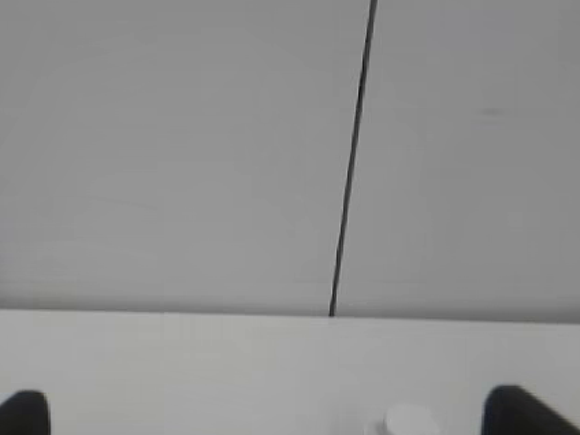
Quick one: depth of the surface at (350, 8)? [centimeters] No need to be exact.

The depth is 63 centimeters.

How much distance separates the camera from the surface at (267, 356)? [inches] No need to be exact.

Maybe 27 inches.

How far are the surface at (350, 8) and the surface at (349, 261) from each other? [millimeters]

About 270 millimeters apart.

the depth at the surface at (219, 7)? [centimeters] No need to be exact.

Roughly 62 centimeters.

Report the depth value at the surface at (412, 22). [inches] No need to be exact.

Its depth is about 25 inches.

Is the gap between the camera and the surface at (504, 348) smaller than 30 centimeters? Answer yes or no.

No

